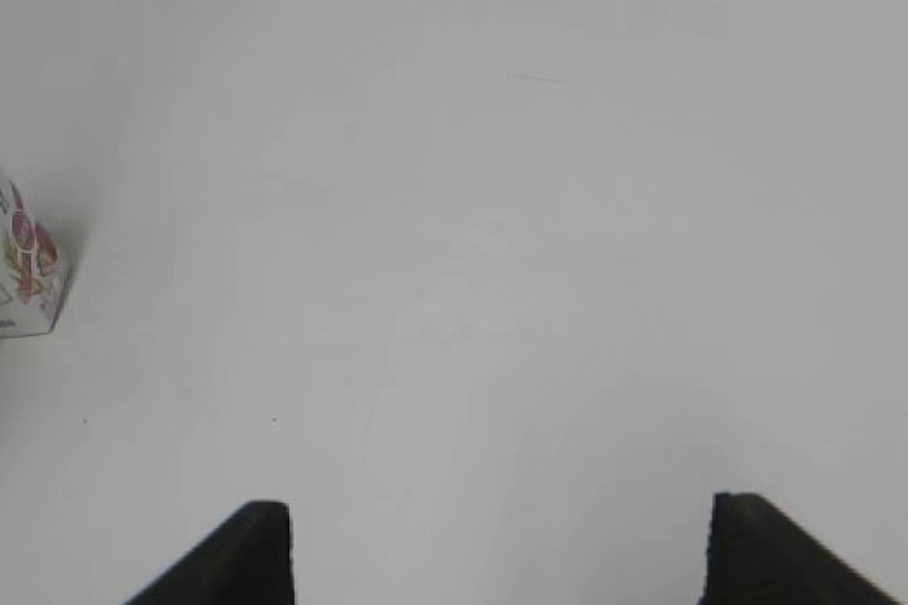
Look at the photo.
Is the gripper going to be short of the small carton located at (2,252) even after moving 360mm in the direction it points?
No
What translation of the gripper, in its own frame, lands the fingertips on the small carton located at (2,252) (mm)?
Left 221mm, down 33mm, forward 286mm
